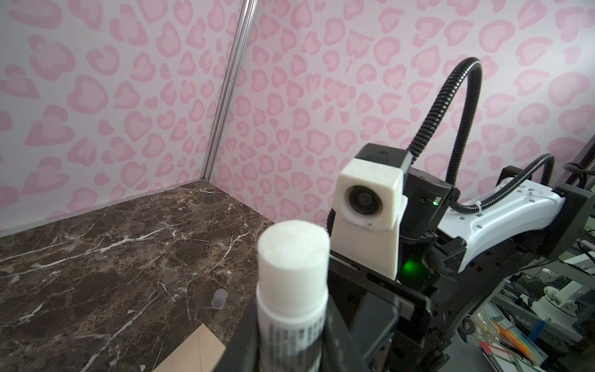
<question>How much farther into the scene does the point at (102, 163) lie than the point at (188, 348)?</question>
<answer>Approximately 17.1 centimetres</answer>
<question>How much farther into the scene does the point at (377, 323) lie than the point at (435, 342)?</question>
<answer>Approximately 4.8 centimetres</answer>
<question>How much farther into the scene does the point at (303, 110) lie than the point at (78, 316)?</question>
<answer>Approximately 40.7 centimetres</answer>
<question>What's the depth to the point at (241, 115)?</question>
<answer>Approximately 79.7 centimetres</answer>
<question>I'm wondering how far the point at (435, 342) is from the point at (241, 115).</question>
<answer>Approximately 82.1 centimetres</answer>
